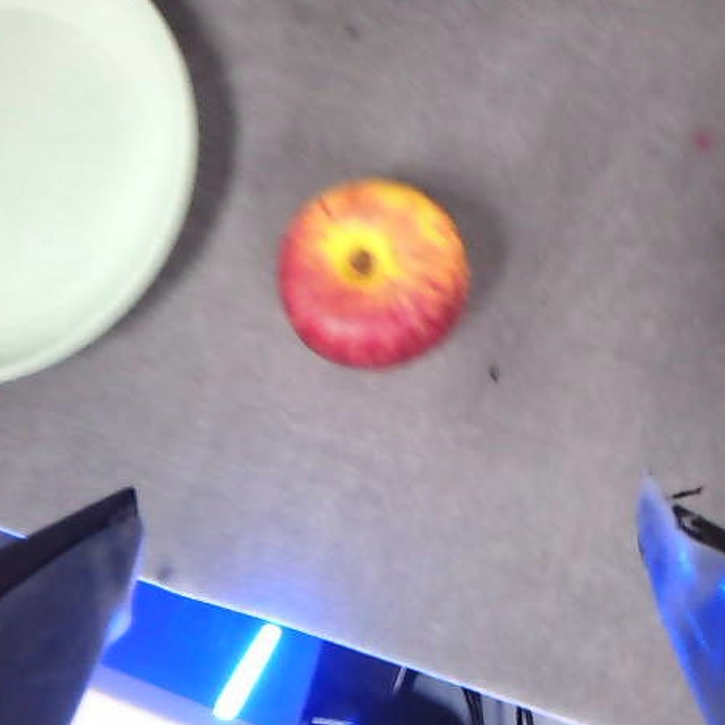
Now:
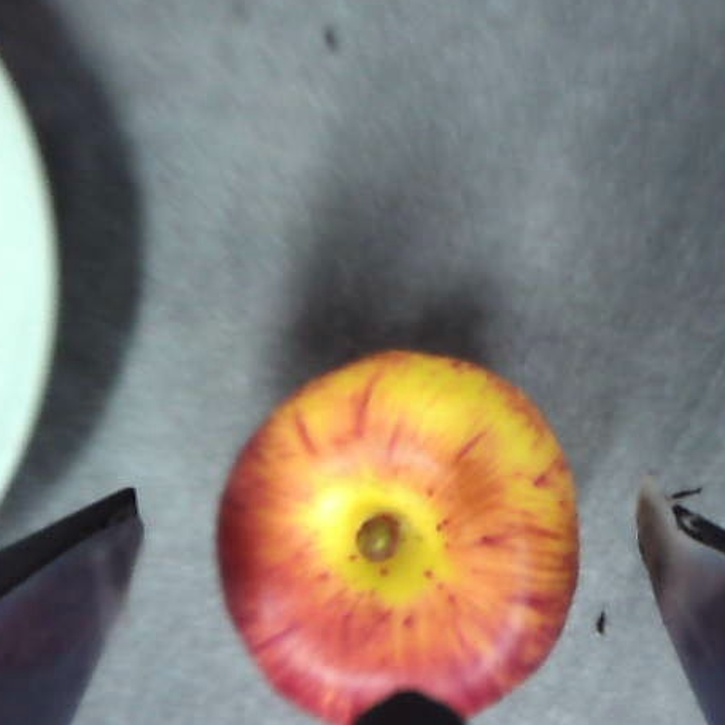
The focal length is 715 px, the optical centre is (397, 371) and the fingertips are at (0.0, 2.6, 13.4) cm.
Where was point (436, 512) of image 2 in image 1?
[388, 245]
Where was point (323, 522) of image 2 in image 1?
[332, 249]
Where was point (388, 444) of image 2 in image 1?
[366, 213]
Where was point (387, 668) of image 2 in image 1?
[360, 318]
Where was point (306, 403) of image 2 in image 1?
[325, 194]
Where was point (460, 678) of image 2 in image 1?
[398, 323]
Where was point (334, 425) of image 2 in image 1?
[341, 205]
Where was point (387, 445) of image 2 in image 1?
[366, 214]
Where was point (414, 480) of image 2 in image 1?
[378, 230]
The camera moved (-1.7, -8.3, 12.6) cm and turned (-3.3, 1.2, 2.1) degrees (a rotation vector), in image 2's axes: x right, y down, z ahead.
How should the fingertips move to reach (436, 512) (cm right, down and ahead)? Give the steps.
Same point in image 1: (388, 245)
Lens distortion: small
Corrected for the turn = (388, 245) rotated by (3.3, -1.2, -2.1) degrees = (367, 203)
Parallax in y = 203 - 512 = -309 px
Pixels from centre = 203 - 371 = -168 px
Depth = (focal length * move down - pixels from centre * move ahead) / parallax = (715 * (-8.3) - (-168) * 12.6) / (-309) = (-5934.5 - (-2116.8)) / (-309) = -3817.7 / (-309) = 12.4 cm
Right of the camera = (x - centre x) * depth / focal length = (436 - 397) * 12.4 / 715 = 0.7 cm
Down from the camera = (y - centre y) * depth / focal length = (512 - 371) * 12.4 / 715 = 2.4 cm
From the fingertips = (right, down, depth) - fingertips = (0.7, 2.4, 12.4) - (0.0, 2.6, 13.4) = (0.7, -0.2, -1.0) cm
Between the fingers? yes
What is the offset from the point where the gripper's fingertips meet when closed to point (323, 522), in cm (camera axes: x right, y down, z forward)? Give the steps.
Same point in image 1: (332, 249)
Lens distortion: small
Corrected for the turn = (332, 249) rotated by (3.3, -1.2, -2.1) degrees = (311, 209)
Parallax in y = 209 - 522 = -313 px
Pixels from centre = 209 - 371 = -162 px
Depth = (focal length * move down - pixels from centre * move ahead) / parallax = (715 * (-8.3) - (-162) * 12.6) / (-313) = (-5934.5 - (-2041.2)) / (-313) = -3893.3 / (-313) = 12.4 cm
Right of the camera = (x - centre x) * depth / focal length = (323 - 397) * 12.4 / 715 = -1.3 cm
Down from the camera = (y - centre y) * depth / focal length = (522 - 371) * 12.4 / 715 = 2.6 cm
From the fingertips = (right, down, depth) - fingertips = (-1.3, 2.6, 12.4) - (0.0, 2.6, 13.4) = (-1.3, 0.0, -1.0) cm
Between the fingers? yes
